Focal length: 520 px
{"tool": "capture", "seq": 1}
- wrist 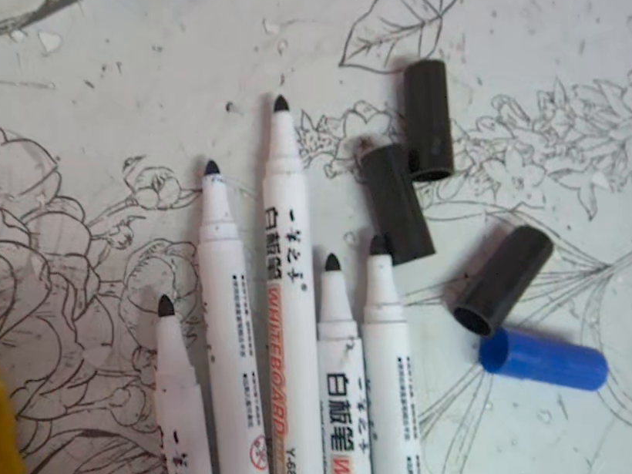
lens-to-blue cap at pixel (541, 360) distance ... 7 in
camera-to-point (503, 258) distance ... 7 in
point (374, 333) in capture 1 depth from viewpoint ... 6 in
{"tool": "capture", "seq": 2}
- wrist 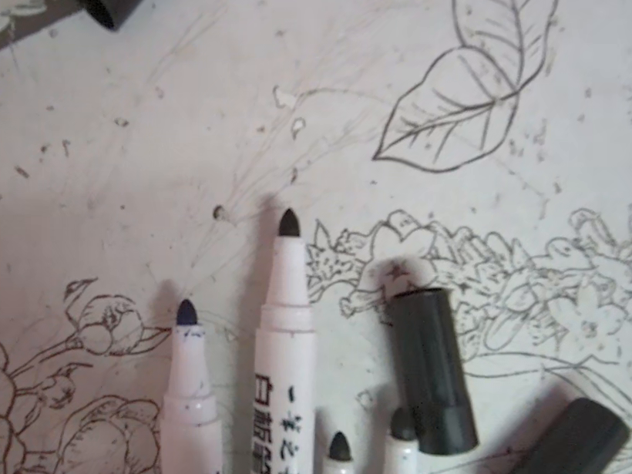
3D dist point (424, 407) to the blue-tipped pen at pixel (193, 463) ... 2 in
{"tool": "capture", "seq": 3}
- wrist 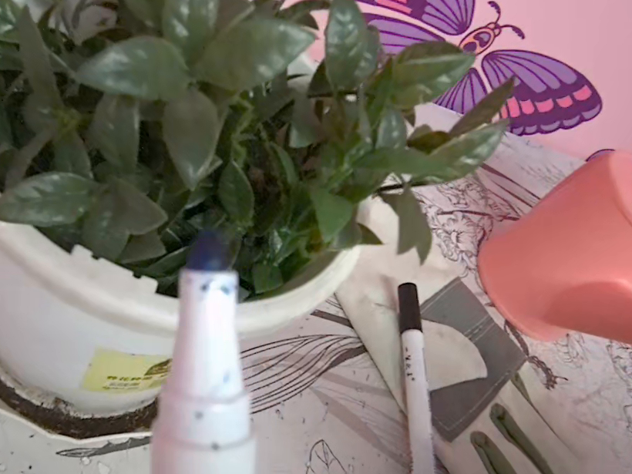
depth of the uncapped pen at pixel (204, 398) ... 2 in
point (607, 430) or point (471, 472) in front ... point (471, 472)
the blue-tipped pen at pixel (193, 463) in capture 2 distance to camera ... 4 in
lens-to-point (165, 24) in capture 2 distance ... 5 in
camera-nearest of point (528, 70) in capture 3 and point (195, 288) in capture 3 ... point (195, 288) in capture 3
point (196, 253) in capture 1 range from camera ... 6 in
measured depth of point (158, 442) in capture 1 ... 6 in
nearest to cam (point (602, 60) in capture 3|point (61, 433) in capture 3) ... point (61, 433) in capture 3
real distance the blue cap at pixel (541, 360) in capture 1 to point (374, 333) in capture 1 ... 2 in
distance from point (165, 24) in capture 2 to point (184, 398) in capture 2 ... 3 in
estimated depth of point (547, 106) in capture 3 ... 26 in
